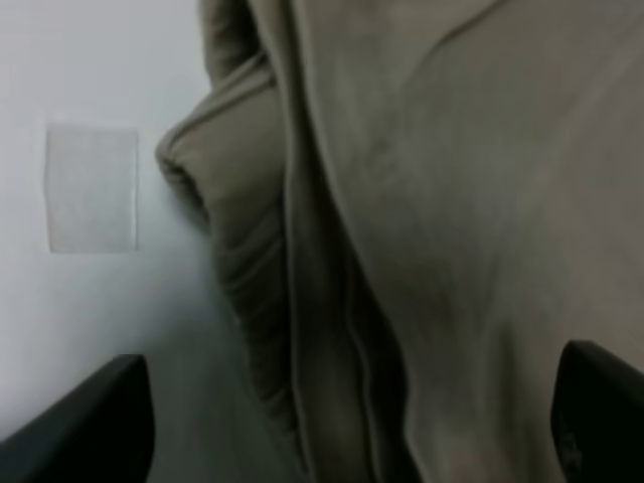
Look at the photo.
Camera distance of the point at 83,319?
A) 5 inches
B) 1 inch
C) 2 inches
-> A
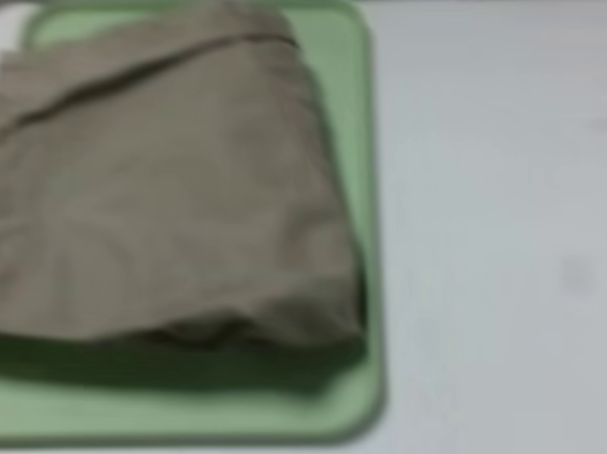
Camera distance of the khaki jeans at 133,184?
A) 22 inches
B) 40 inches
-> A
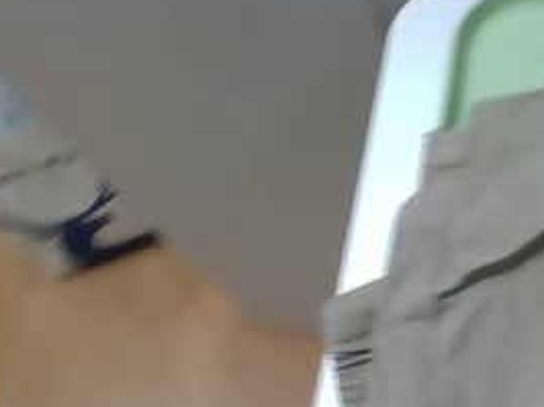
Camera distance of the point at 385,187?
A) 60 inches
B) 97 inches
C) 37 inches
D) 23 inches
-> D
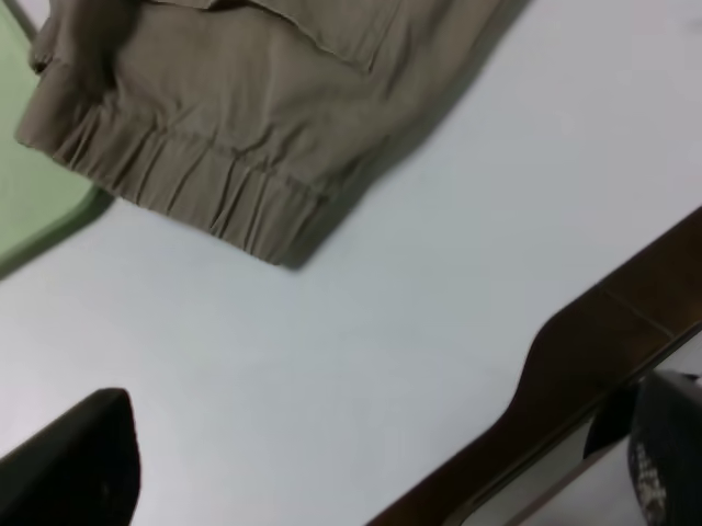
Camera distance of the waistband at 188,176?
A) 6 inches
B) 12 inches
C) 25 inches
-> B
